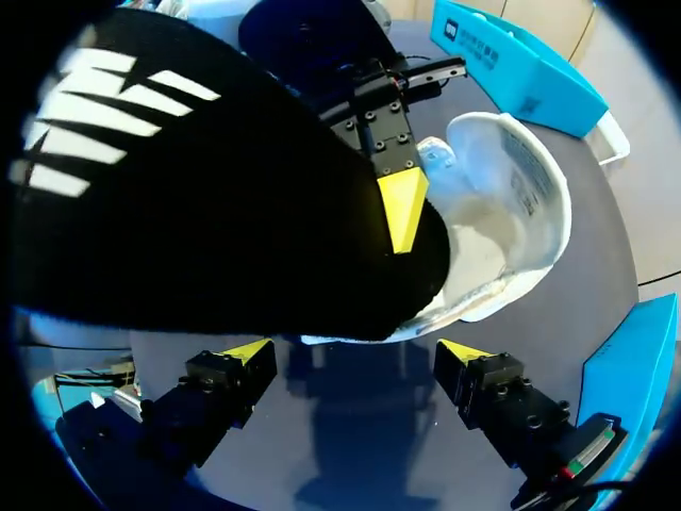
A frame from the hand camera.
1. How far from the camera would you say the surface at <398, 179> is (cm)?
approximately 9.3 centimetres
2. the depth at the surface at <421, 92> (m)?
approximately 0.101 metres
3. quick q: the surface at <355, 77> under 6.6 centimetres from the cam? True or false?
false
